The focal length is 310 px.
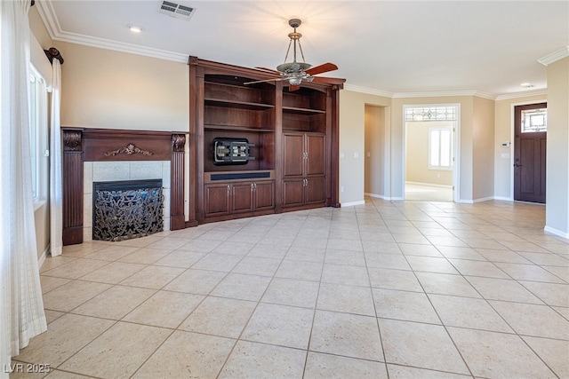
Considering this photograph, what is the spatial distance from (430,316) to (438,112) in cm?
711

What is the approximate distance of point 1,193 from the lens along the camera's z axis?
1604 mm

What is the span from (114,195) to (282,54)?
3.17 m

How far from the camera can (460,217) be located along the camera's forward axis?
580 cm

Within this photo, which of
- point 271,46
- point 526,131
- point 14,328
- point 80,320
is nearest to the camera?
point 14,328

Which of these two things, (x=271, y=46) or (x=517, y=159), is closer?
(x=271, y=46)

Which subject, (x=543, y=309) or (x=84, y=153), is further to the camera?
(x=84, y=153)

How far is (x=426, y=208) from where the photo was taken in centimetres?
689

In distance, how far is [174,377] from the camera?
1602 mm

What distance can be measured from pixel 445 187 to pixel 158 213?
968cm

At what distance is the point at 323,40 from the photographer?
13.9ft

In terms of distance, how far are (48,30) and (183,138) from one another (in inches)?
77.6

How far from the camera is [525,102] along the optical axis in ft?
25.0

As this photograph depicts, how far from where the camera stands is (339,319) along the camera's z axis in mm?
2174

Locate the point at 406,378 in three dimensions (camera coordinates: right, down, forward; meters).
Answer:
(0.62, 0.96, 1.59)

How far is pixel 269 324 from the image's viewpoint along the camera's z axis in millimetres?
2115

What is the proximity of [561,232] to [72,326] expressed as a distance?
5.86 m

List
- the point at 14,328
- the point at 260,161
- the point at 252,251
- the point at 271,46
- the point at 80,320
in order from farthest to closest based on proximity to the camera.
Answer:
the point at 260,161
the point at 271,46
the point at 252,251
the point at 80,320
the point at 14,328

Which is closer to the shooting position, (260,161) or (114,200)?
(114,200)

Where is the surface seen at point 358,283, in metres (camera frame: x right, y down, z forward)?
(0.66, 0.84, 2.79)

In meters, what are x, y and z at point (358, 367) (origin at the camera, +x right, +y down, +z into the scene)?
(0.40, 0.96, 1.69)

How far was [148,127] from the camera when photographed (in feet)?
15.3

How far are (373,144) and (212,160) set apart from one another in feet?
15.4
